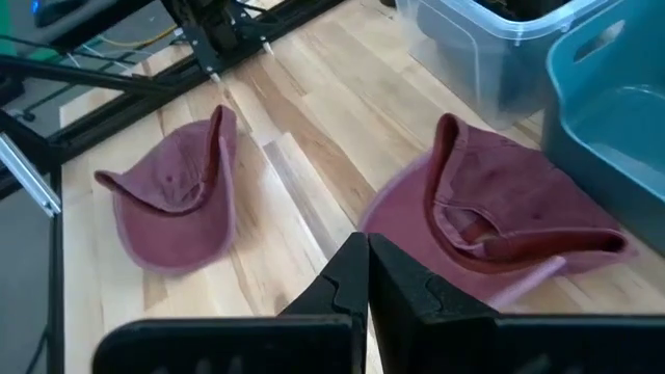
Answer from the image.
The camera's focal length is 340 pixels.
The distance from the camera to the teal bin at column 613, row 104 is 36.8 cm.
Of the surface at column 317, row 25 and the surface at column 515, row 77, the one sitting further away is the surface at column 317, row 25.
The extra depth of the surface at column 163, row 55 over the surface at column 395, row 310 is 61.6 cm.
